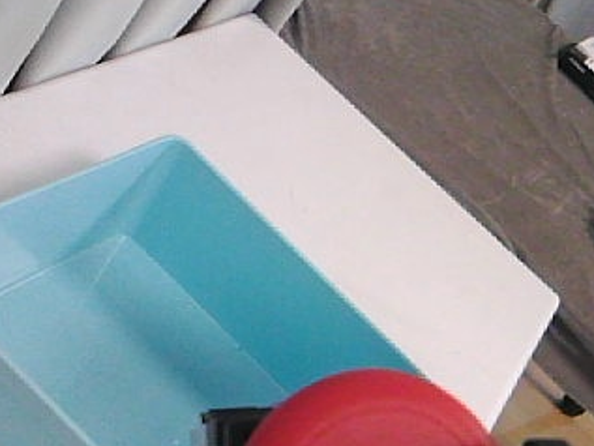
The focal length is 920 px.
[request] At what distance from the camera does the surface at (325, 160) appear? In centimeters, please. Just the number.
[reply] 96.1
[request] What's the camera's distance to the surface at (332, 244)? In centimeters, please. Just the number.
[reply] 87.4
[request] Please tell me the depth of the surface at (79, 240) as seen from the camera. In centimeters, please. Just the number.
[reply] 68.7
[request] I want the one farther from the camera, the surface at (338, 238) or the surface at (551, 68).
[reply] surface at (551, 68)
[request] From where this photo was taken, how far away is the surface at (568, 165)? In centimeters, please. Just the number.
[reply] 128.9
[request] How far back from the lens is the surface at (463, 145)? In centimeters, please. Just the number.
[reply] 116.5
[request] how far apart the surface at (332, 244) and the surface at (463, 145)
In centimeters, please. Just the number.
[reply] 36.3
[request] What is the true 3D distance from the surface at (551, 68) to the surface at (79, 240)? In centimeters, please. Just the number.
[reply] 103.9
